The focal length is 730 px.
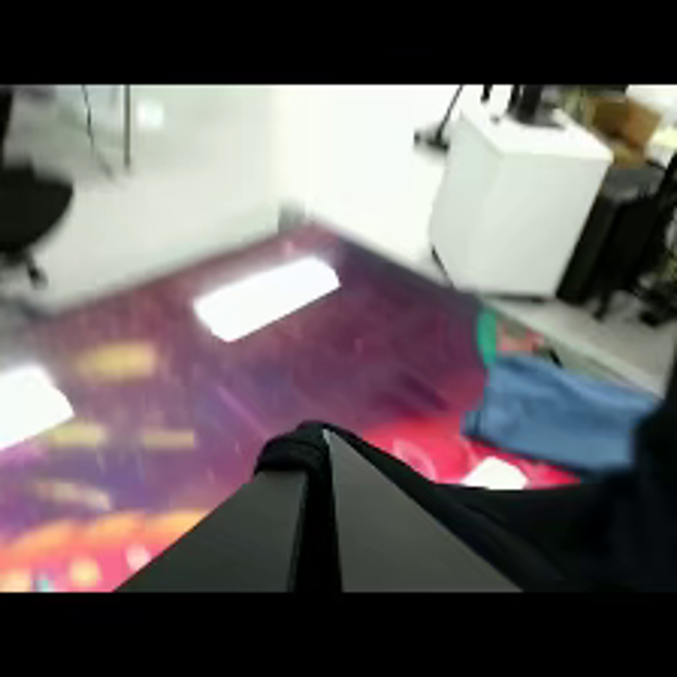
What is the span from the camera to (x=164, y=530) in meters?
0.829

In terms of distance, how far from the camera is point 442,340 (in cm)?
123.7

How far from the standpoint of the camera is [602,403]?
3.583ft

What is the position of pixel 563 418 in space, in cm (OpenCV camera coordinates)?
(36.6, 10.1, 107.3)

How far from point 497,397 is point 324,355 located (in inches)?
10.76

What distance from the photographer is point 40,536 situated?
0.799 meters

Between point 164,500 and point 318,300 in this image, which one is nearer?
point 164,500

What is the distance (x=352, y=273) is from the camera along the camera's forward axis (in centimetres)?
137.4

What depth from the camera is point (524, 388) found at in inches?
43.92

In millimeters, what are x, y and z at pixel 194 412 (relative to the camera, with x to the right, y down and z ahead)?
(-167, 86, 1001)

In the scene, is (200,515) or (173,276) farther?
(173,276)

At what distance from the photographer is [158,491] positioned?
877mm

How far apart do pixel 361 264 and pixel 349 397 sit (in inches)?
16.09

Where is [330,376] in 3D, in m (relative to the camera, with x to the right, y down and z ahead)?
(0.023, 0.040, 1.110)

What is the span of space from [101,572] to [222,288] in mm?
610

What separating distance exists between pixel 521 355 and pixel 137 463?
0.634 metres

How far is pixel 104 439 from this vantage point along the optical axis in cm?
93.5

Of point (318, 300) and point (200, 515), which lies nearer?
point (200, 515)

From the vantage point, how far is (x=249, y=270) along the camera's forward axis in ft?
4.382

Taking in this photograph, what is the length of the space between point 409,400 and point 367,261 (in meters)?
0.416

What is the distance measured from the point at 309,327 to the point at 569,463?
45.8 centimetres
